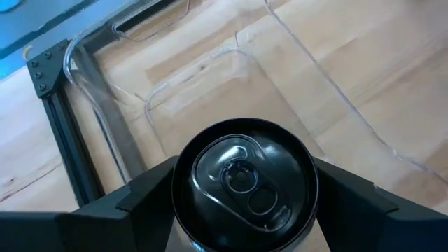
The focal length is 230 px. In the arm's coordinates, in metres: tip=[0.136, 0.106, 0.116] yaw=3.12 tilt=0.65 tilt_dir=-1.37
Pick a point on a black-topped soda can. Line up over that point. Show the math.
Black-topped soda can: at (244, 174)
Spot straight below the gripper: (246, 167)
Offset right in the picture ≈ 0.001 m
Offset up in the picture ≈ -0.005 m
Picture right, in the arm's axes = (cos(yaw), sin(yaw)) = (cos(3.12), sin(3.12)) = (-1.000, 0.022)
Picture up, in the arm's axes = (-sin(yaw), cos(yaw)) = (-0.022, -1.000)
Move = offset right × picture right + offset up × picture up = 0.001 × (-1.000, 0.022) + (-0.005) × (-0.022, -1.000) = (-0.001, 0.005) m
Target = tip + move = (0.136, 0.106) + (-0.001, 0.005) = (0.135, 0.111) m
Length of the move = √((-0.001)² + 0.005²) = 0.005 m
Lined up to begin with (within 0.02 m)? 0.005 < 0.02, so yes
